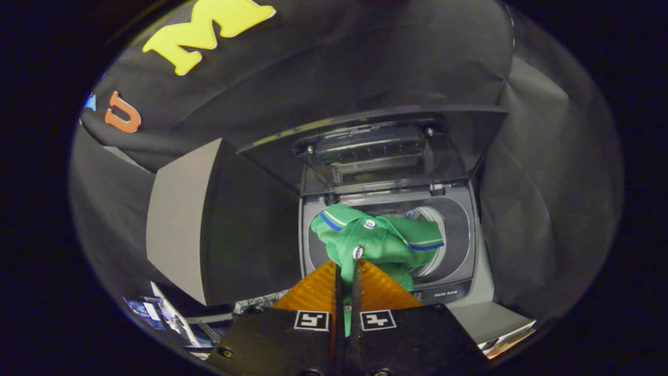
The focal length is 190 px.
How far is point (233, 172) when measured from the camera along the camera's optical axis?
1.037ft

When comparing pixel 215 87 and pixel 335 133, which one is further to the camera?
pixel 215 87

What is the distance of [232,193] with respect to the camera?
309 mm

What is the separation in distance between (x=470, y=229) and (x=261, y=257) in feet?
1.40

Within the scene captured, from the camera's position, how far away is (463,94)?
17.05 inches

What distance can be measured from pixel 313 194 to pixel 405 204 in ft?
0.65

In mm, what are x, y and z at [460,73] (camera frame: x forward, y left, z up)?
(364, -379, 407)

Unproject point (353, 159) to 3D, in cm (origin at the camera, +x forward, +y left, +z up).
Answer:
(24.9, -2.6, 4.4)

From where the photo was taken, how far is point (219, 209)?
275 millimetres

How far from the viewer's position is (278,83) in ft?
1.61

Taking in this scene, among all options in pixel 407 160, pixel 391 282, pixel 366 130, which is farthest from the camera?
pixel 407 160

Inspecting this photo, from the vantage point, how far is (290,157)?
27.2 cm

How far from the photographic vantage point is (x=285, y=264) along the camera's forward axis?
40.4 centimetres

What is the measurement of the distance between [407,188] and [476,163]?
14.7cm

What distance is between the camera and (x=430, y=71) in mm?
421

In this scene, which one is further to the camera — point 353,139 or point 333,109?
point 333,109

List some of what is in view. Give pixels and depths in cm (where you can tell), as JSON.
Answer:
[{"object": "lid", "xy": [374, 143], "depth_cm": 21.1}, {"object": "washing machine", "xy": [467, 231], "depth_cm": 28.4}, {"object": "grey panel", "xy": [177, 231]}, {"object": "green shirt", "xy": [379, 242]}]

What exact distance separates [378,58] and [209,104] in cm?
59.8
